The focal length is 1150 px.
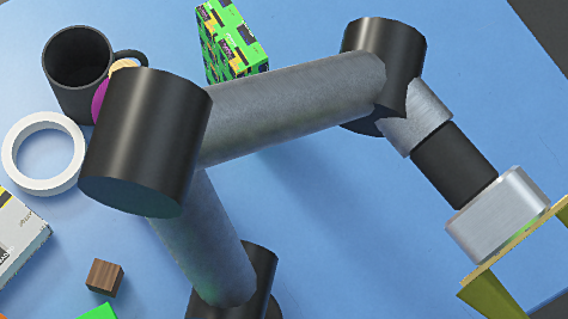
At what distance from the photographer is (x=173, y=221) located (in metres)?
0.861

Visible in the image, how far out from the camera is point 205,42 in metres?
1.285

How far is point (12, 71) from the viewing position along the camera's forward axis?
142.1 centimetres

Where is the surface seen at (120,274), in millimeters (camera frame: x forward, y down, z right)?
(1308, 131, -187)

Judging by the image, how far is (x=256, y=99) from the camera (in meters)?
0.851

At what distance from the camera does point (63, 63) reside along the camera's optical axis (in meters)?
1.380

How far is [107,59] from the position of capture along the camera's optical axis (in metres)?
1.384

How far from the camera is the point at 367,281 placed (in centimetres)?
132.2

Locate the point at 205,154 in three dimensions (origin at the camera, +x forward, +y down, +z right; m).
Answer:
(0.808, -0.003, -0.056)

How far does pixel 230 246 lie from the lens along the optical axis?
973mm

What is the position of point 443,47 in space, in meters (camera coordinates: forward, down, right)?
(1.428, -0.140, 0.198)

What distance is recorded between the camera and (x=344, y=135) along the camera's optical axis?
1.387m
